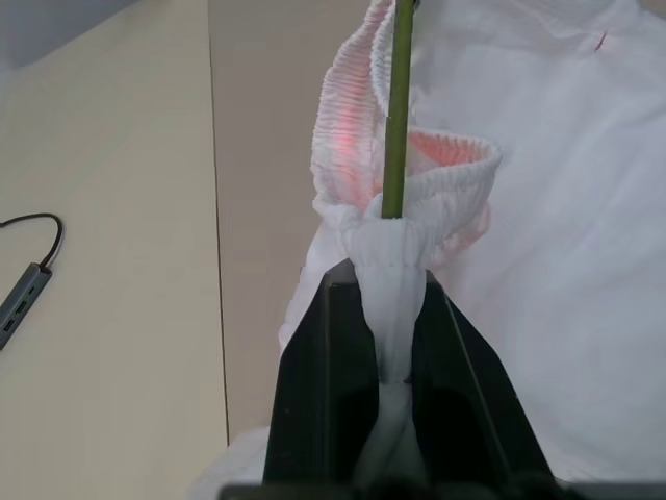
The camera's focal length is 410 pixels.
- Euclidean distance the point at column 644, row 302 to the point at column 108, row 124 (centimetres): 54.5
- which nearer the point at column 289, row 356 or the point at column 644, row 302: point at column 289, row 356
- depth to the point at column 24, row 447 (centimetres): 32.6
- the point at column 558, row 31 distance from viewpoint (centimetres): 26.2
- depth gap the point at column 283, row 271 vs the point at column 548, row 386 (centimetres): 9.6
